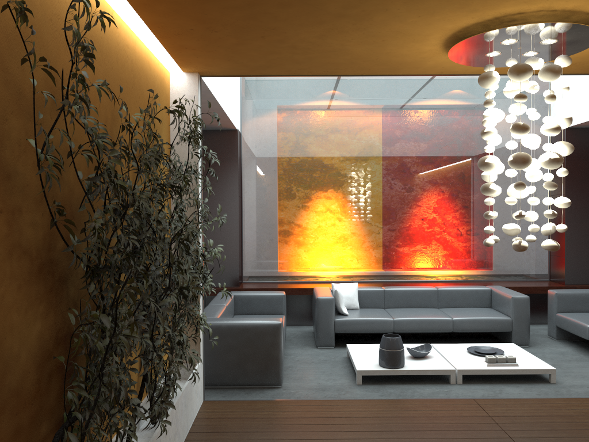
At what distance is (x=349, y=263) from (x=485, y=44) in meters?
5.06

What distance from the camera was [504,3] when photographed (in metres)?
3.07

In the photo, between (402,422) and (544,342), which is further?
(544,342)

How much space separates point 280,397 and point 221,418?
2.28 feet

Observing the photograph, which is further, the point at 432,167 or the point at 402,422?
the point at 432,167

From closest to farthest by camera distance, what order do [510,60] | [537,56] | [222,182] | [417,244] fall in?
[510,60], [537,56], [222,182], [417,244]

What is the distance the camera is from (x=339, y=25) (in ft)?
11.2

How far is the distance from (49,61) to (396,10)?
6.65 feet

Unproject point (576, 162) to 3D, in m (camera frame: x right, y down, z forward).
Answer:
(4.28, -0.89, 7.76)

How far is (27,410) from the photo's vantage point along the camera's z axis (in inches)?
82.3

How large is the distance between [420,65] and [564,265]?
501 cm

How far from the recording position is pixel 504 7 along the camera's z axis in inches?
123

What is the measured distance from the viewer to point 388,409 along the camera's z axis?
14.7ft

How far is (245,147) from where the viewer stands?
8.22m

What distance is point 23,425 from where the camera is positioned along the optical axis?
80.9 inches

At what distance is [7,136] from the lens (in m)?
1.95

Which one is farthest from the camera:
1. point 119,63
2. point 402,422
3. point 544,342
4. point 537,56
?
point 544,342

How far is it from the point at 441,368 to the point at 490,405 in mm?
692

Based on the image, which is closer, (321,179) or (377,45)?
(377,45)

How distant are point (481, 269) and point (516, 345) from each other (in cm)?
236

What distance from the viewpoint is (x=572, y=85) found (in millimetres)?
7585

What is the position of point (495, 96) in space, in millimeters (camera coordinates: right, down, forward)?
(3236, -1995, 8210)

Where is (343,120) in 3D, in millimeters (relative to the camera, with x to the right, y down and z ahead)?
(792, -1616, 8211)
